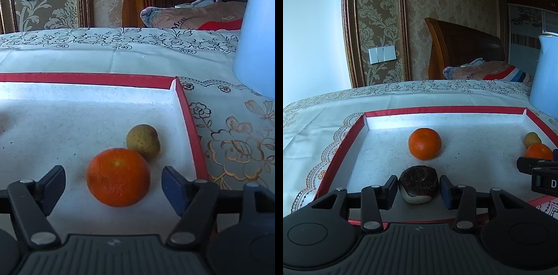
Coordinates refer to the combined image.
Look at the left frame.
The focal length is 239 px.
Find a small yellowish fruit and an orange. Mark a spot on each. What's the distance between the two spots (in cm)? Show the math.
Small yellowish fruit: at (143, 140), depth: about 18.6 cm
Orange: at (118, 177), depth: about 14.9 cm
Gap in the image plane: about 2.8 cm
Depth gap = 18.6 - 14.9 = 3.7 cm
Distance = sqrt(gap in the image plane^2 + depth gap^2) = sqrt(2.8^2 + 3.7^2) = 4.6 cm
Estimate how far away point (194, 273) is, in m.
0.043
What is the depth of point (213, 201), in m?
0.075
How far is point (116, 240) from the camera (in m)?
0.055
